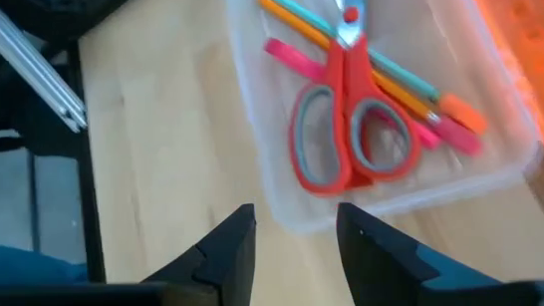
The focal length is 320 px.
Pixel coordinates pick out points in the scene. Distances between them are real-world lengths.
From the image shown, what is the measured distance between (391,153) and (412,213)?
1.45 inches

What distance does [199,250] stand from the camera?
0.071 metres

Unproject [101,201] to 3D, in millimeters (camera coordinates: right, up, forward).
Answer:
(-159, -45, 296)

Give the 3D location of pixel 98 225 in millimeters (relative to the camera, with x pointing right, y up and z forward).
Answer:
(-160, -67, 292)

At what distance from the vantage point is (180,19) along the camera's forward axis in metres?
0.293

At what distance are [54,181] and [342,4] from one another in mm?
324

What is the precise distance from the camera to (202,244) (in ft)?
0.242

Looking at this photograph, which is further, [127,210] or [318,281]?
[127,210]

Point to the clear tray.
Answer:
[274, 181]

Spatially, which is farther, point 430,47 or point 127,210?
point 127,210

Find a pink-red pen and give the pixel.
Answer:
(294, 61)

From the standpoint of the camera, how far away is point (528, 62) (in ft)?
0.558

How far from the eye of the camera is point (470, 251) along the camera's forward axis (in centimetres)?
16.7

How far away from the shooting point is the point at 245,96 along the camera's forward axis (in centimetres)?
24.7

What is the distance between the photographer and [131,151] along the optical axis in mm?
291

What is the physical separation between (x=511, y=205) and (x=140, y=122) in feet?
0.915

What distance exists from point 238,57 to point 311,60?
6.4cm

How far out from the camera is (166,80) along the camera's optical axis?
0.941ft

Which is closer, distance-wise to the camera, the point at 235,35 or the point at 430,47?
the point at 430,47
